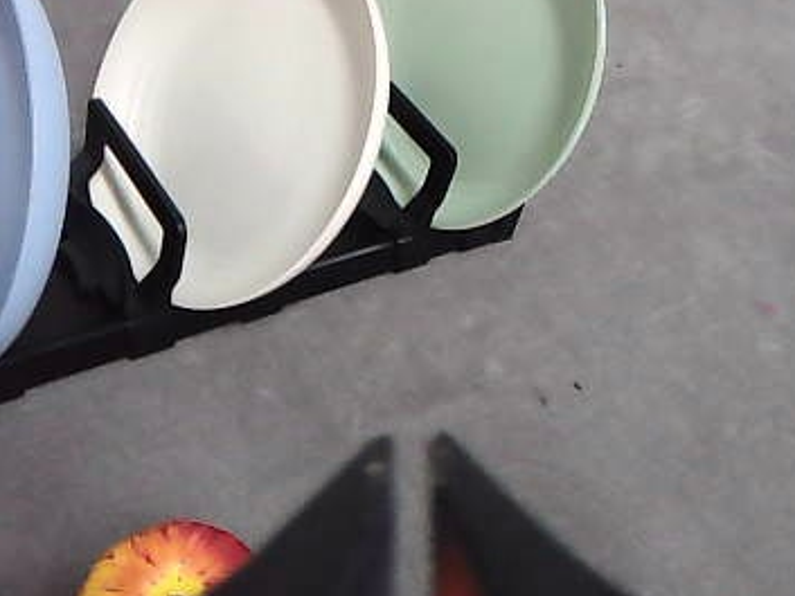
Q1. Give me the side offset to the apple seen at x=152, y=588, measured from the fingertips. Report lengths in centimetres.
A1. left 9.2 cm

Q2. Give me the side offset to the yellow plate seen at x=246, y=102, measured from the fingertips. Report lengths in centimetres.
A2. left 8.7 cm

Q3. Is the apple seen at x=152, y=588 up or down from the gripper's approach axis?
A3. down

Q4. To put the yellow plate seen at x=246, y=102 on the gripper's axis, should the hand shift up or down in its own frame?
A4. down

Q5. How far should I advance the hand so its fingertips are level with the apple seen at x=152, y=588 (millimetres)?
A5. 194 mm

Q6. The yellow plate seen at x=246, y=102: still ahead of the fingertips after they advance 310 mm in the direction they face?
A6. yep

